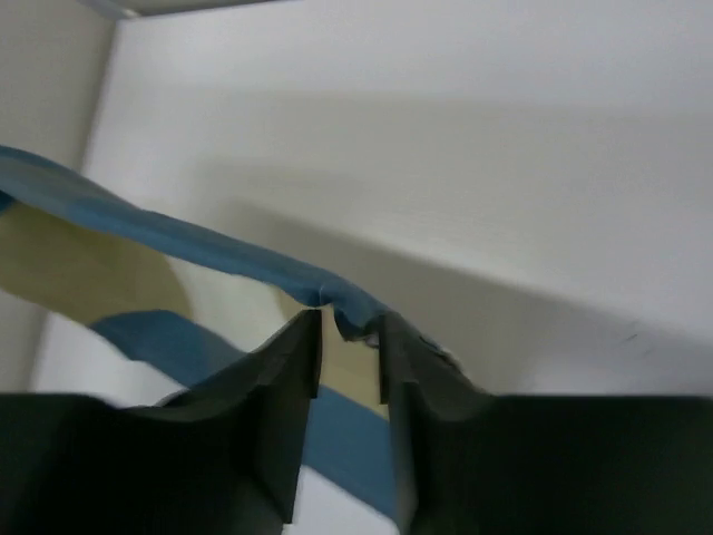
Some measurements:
Which has the larger depth value, the point at [480, 322] or the point at [319, 81]? Reply in plain English.
Answer:
That's the point at [319, 81].
How far into the scene is the point at [407, 52], counting from the camera? Reply in plain English.
Answer:
Approximately 17.4 inches.
What's the camera depth reading for the point at [337, 247]? Reply in plain English.
Answer:
The depth is 17.8 inches.
